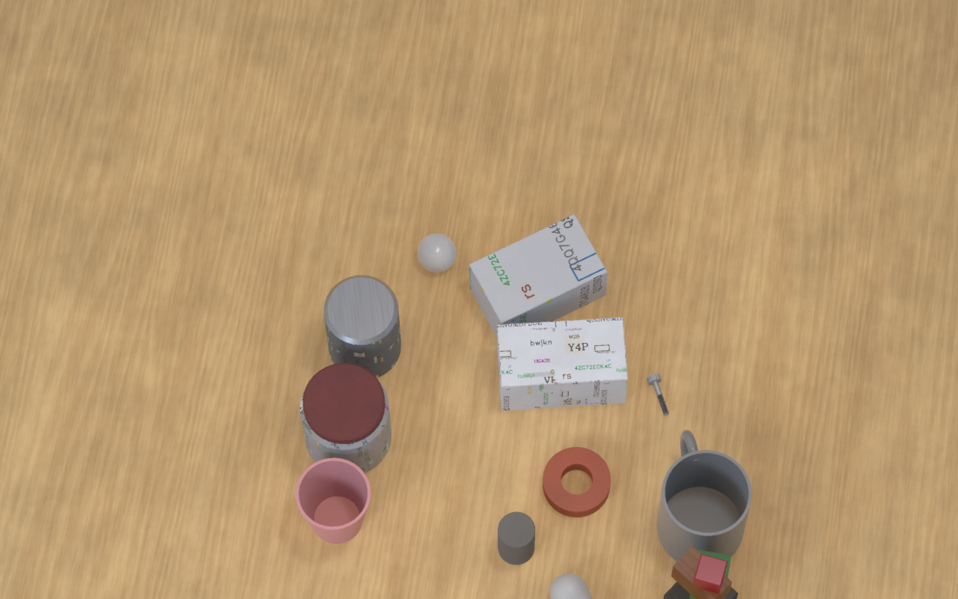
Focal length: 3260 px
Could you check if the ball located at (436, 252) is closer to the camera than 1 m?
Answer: No.
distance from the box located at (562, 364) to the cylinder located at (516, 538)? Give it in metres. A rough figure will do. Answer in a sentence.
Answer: distance from the box located at (562, 364) to the cylinder located at (516, 538) is roughly 0.2 m
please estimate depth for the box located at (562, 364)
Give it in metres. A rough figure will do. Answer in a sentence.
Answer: The box located at (562, 364) sits 3.2 m from the camera.
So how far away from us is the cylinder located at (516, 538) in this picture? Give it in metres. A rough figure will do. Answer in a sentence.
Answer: The distance between the lens and the cylinder located at (516, 538) is 3.2 m.
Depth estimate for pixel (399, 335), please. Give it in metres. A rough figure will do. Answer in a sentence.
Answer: The camera sees pixel (399, 335) at a depth of 3.3 m.
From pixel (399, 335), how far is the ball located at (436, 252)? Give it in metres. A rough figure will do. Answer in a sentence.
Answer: The actual distance between pixel (399, 335) and the ball located at (436, 252) is close to 0.1 m.
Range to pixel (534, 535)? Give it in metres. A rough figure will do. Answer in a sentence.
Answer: The distance from the camera to pixel (534, 535) comes out to 3.2 m.
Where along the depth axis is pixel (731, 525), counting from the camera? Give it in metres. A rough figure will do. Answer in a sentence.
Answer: The distance from the camera to pixel (731, 525) comes out to 3.1 m.
